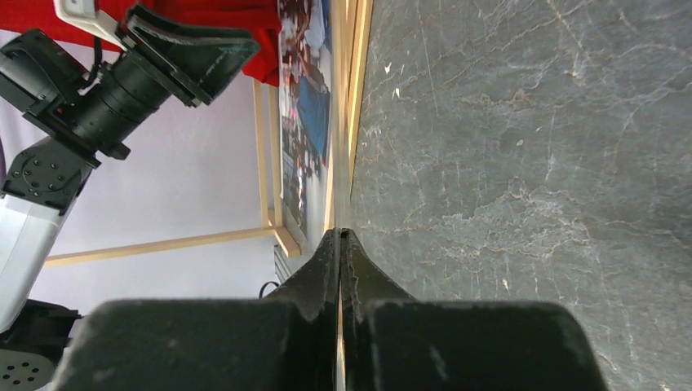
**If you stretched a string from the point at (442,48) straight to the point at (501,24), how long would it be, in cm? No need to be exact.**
Approximately 5 cm

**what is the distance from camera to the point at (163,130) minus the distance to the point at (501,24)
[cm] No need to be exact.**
Approximately 55 cm

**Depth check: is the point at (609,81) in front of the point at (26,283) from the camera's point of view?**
Yes

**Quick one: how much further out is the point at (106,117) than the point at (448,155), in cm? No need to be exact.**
Approximately 14 cm

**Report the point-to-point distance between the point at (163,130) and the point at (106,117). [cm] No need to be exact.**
Approximately 38 cm

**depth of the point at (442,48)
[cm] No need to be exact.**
Approximately 22 cm

